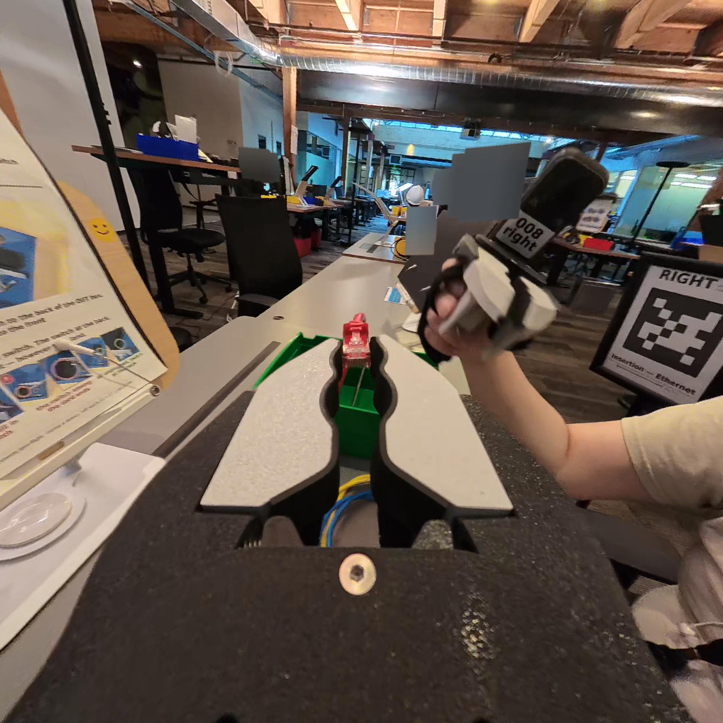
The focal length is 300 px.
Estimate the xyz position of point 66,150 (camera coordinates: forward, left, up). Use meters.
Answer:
(3.882, 3.776, 2.701)

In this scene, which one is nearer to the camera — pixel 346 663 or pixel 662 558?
pixel 346 663

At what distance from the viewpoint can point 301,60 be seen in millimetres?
4678

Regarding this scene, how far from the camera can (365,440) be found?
0.451 meters

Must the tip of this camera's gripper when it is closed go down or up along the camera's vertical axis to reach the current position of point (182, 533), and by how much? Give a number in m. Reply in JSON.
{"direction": "down", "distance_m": 0.041}

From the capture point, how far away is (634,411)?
76.0cm

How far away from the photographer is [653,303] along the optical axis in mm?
682

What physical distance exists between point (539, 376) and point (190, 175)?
9.385 ft

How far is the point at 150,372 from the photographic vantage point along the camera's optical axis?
0.350 metres

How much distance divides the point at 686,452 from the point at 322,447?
0.460 meters

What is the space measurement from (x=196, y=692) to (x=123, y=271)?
42.1cm

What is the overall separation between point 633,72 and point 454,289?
644.4cm

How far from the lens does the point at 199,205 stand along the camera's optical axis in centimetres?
285.4

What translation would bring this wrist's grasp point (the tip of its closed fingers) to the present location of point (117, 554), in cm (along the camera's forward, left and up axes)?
(-8.9, 4.3, -4.3)

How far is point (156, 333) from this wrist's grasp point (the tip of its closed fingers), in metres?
0.340

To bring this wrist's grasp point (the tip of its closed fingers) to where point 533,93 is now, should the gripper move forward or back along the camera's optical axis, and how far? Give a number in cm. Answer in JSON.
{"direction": "forward", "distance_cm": 446.8}

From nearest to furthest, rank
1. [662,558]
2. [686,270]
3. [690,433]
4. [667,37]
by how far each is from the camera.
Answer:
1. [690,433]
2. [662,558]
3. [686,270]
4. [667,37]

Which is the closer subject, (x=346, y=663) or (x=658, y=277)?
(x=346, y=663)

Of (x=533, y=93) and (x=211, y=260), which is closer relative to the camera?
(x=211, y=260)

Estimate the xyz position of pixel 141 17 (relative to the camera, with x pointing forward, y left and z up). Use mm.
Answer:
(4813, 3499, 5453)

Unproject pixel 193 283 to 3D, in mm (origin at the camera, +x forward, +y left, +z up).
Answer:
(2857, 1583, 732)

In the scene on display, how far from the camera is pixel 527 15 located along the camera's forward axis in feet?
12.679

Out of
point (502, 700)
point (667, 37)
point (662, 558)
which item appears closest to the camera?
point (502, 700)

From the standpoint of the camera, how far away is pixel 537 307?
0.182 meters

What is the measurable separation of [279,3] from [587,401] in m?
6.689

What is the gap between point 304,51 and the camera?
458.6 cm

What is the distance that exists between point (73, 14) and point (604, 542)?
96.16 inches
